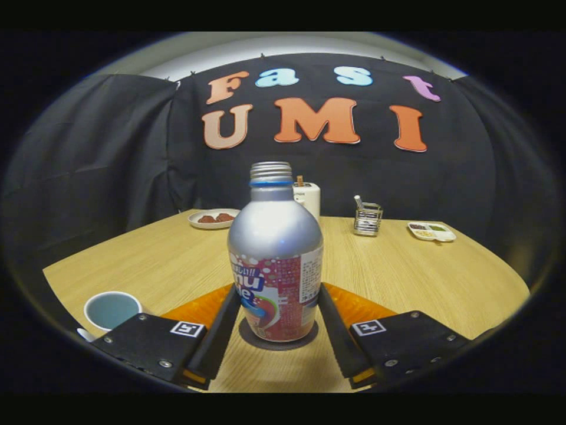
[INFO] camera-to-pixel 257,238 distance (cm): 11.0
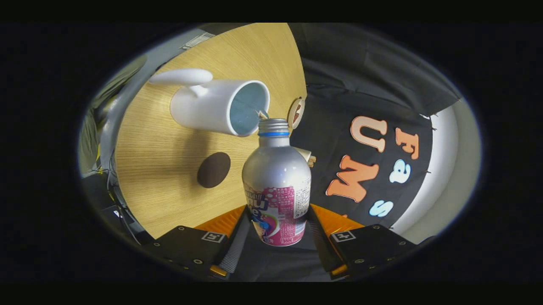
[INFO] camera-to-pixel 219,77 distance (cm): 17.5
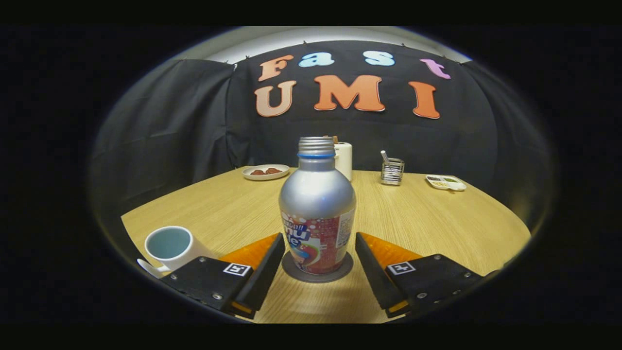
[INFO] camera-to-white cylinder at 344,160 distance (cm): 53.9
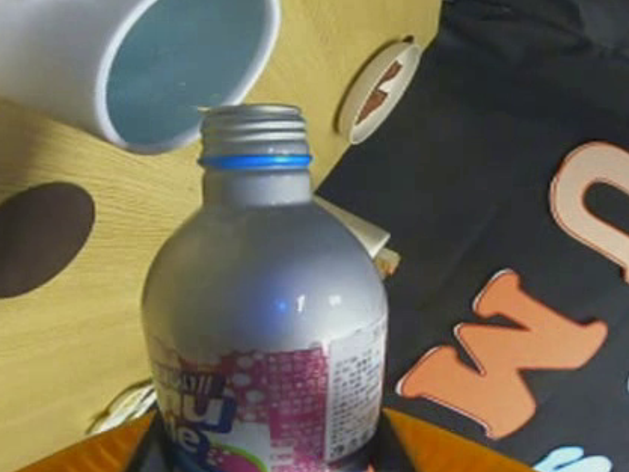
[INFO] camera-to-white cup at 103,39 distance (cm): 10.9
